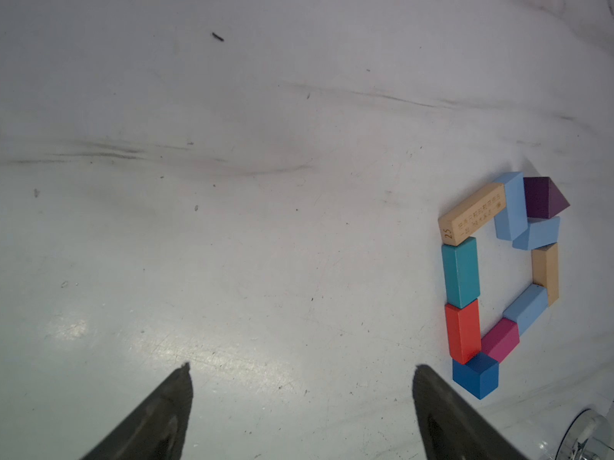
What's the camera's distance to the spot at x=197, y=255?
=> The range from the camera to the spot at x=197, y=255 is 6.1 in.
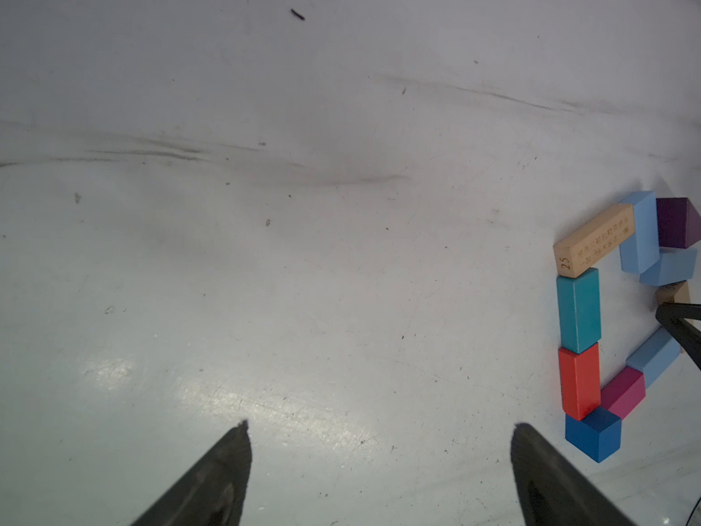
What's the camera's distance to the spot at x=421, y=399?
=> The range from the camera to the spot at x=421, y=399 is 8.2 in.
